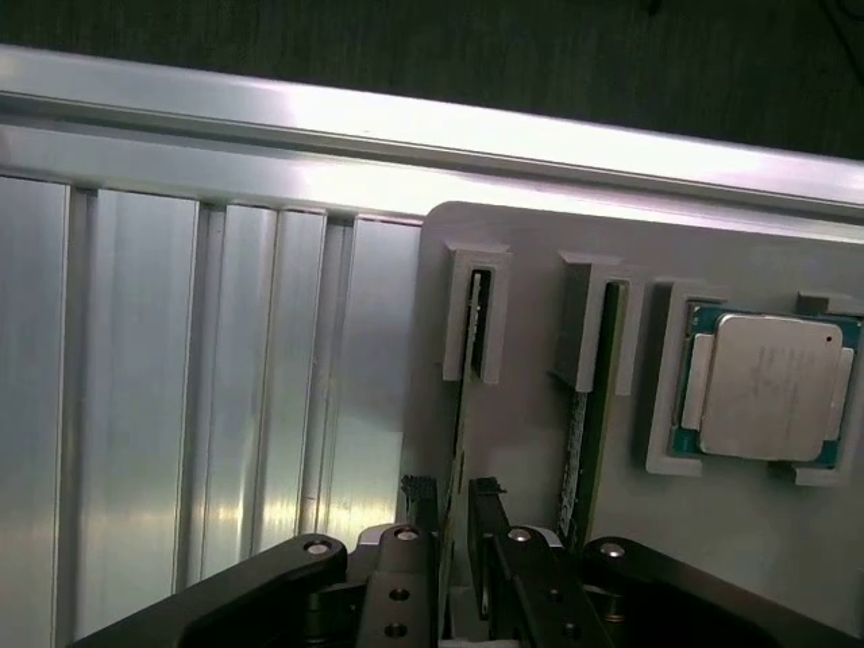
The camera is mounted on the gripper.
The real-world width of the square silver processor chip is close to 38 millimeters.
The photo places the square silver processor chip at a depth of 154 millimeters.
